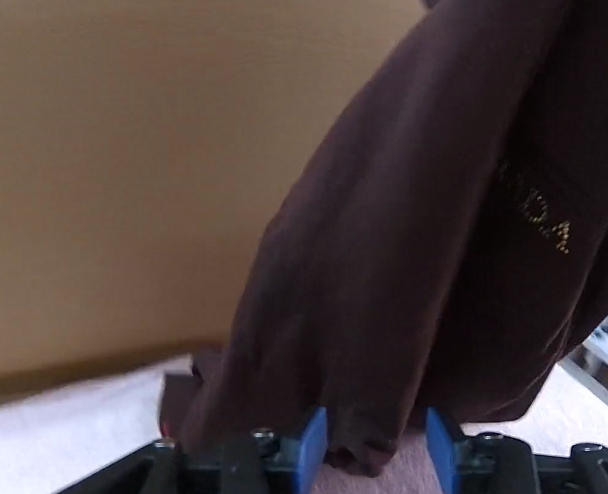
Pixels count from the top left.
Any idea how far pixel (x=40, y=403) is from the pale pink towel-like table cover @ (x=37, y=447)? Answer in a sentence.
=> Measured point to point, pixel (x=40, y=403) and the pale pink towel-like table cover @ (x=37, y=447) are 5.5 cm apart.
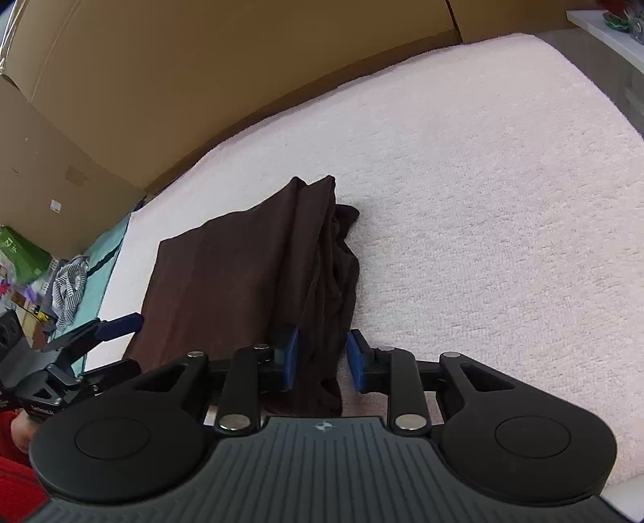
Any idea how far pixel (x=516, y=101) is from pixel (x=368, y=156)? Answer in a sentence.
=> Measured point to point, pixel (x=516, y=101) and pixel (x=368, y=156) are 15.2 cm apart.
